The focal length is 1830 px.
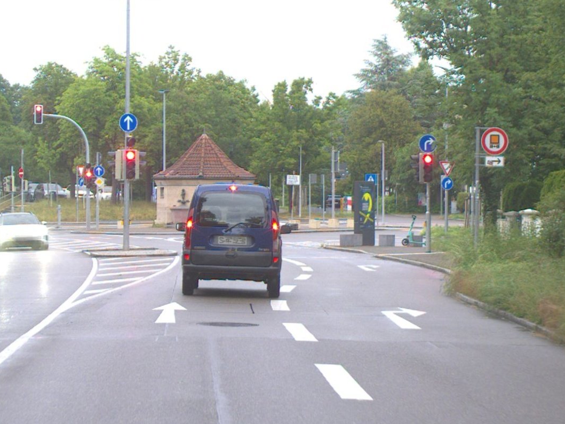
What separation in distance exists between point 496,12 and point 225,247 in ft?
88.3

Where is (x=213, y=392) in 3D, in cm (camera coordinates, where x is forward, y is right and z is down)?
(1419, -54, 139)

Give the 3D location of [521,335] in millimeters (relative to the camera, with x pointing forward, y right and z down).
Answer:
(21543, 2802, 1438)

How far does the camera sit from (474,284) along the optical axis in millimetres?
30157

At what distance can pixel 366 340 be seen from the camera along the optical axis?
65.5 feet

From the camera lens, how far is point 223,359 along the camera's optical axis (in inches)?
677

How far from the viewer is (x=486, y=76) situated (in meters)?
52.1

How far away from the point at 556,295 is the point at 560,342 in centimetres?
258

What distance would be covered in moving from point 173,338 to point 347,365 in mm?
3356

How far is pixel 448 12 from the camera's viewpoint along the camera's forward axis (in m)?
52.3

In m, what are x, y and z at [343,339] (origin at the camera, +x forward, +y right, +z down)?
(20.00, 0.67, 1.39)

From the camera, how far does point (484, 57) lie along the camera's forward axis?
52.3 m

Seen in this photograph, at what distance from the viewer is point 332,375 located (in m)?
15.9

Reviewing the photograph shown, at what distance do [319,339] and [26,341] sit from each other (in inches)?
129

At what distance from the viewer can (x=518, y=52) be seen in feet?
172

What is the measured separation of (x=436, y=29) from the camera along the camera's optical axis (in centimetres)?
5437

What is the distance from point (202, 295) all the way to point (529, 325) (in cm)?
651

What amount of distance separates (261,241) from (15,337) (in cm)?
944
